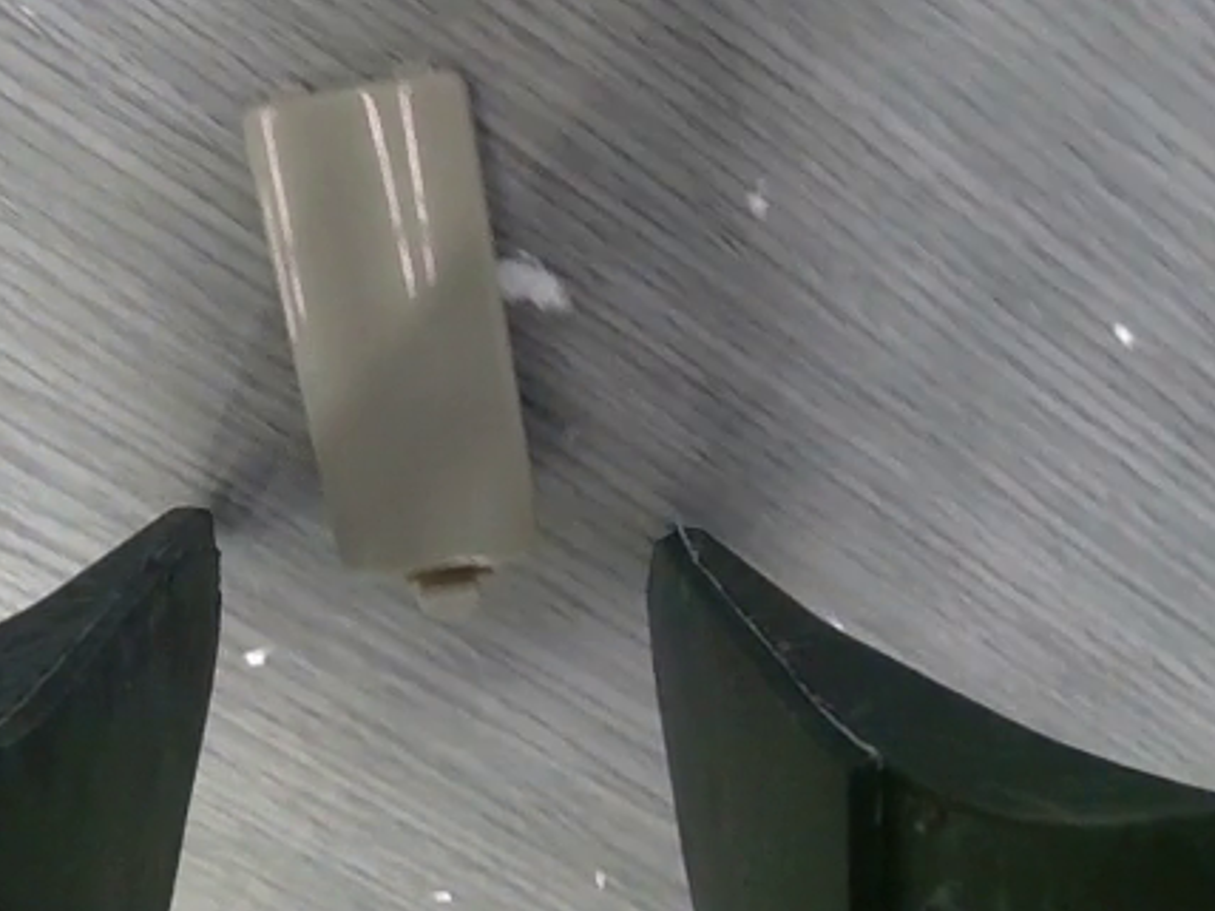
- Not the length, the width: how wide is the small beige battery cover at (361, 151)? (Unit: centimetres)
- Just about 2.4 centimetres.
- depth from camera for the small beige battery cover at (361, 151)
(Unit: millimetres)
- Approximately 130 millimetres.
